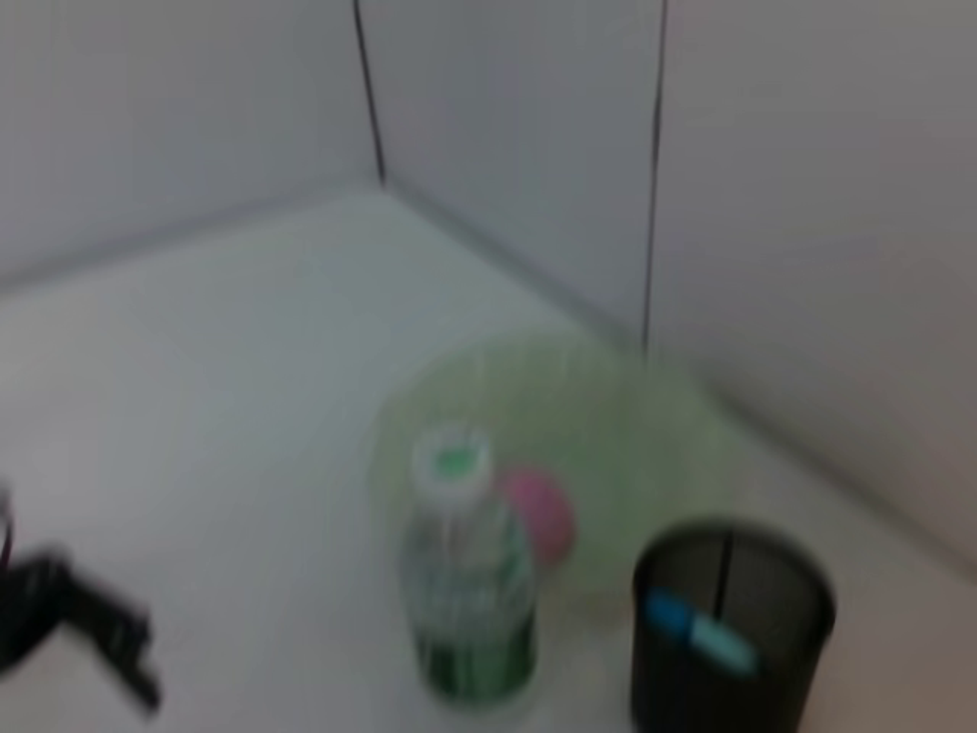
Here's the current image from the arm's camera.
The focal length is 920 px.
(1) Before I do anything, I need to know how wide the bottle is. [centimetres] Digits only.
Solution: 6.3
